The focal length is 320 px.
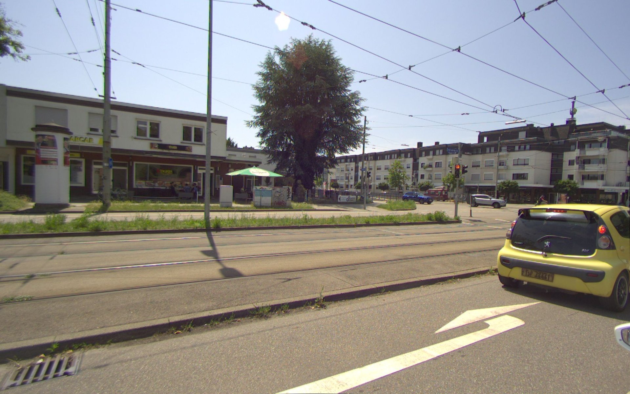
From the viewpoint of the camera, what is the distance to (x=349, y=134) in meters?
37.2

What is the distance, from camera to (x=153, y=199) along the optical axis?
22684 millimetres

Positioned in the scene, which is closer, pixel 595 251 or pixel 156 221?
pixel 595 251

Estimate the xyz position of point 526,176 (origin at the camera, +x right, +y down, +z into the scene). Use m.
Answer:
(41.15, -4.29, 63.54)

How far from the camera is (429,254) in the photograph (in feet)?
25.2

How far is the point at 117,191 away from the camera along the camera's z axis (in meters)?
21.8

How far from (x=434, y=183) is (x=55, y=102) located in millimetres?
72275

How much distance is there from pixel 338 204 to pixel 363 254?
20209 mm

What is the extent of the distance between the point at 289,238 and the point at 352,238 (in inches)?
75.7

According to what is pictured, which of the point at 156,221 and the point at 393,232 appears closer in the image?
the point at 156,221

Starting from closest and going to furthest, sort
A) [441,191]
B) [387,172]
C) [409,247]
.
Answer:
[409,247], [441,191], [387,172]

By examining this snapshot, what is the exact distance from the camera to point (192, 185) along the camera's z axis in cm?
2716

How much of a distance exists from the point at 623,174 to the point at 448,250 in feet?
250

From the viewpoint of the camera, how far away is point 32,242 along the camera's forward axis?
738cm

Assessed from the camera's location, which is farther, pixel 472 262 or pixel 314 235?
pixel 314 235

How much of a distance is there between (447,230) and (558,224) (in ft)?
23.8

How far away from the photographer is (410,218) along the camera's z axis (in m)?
15.4

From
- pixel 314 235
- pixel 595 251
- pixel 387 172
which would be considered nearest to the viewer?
pixel 595 251

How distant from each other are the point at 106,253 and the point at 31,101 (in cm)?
2183

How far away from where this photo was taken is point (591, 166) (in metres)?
58.1

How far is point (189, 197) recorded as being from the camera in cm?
2372

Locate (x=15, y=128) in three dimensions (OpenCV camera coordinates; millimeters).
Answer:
(-19469, -4395, 20832)

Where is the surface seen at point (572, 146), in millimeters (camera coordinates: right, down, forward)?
(48319, -9623, 61154)
